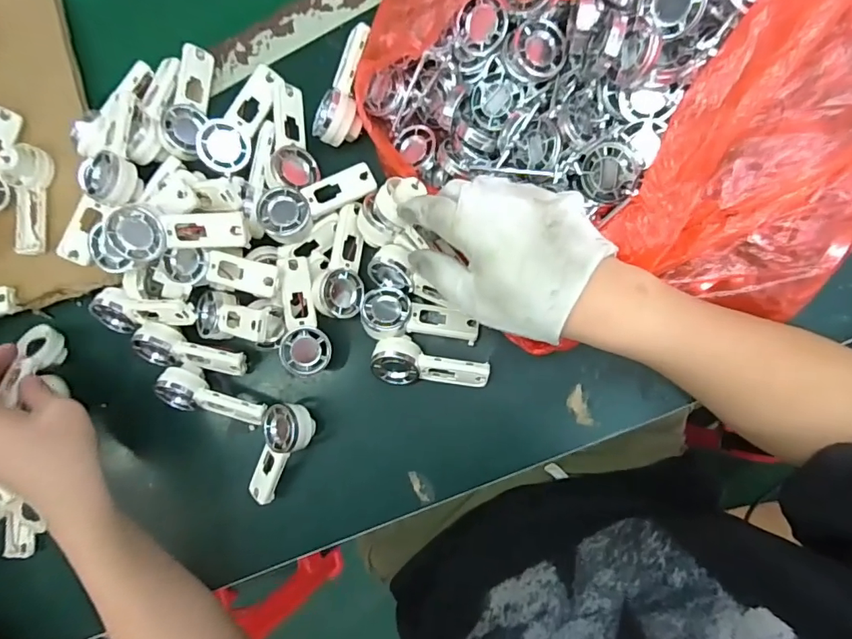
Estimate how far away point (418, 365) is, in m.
0.37
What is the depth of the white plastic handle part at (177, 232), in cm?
35.4
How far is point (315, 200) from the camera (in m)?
0.37
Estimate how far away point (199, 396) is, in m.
0.40
